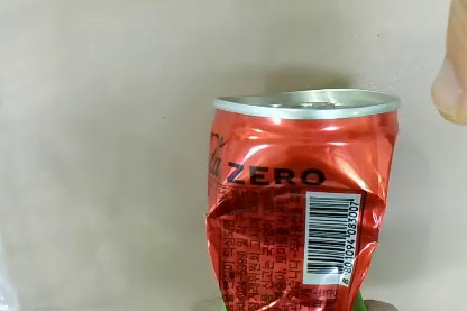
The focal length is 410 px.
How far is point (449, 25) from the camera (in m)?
0.127
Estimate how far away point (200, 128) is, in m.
0.139
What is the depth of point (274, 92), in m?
0.135
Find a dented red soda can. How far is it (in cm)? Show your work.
Pixel: (298, 226)
Opposite edges: (207, 240), (371, 260)
Span in pixels = sqrt((371 - 207)**2 + (260 - 240)**2) = 165 px
Physical span ~ 4.1 cm
Distance from the camera = focal length * physical span / span in pixels = 410 * 4.1 / 165 = 10.2 cm
